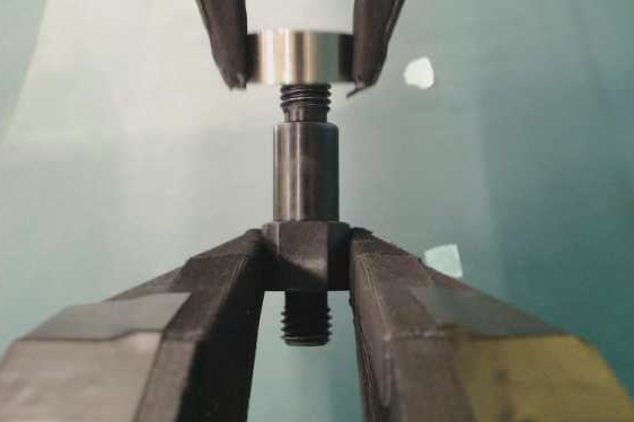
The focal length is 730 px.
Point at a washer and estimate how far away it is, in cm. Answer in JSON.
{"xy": [296, 58], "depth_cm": 15.3}
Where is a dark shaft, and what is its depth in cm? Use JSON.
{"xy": [306, 176], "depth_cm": 15.6}
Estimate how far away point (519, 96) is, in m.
0.275
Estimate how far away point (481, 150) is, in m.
0.265
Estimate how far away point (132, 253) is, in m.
0.261
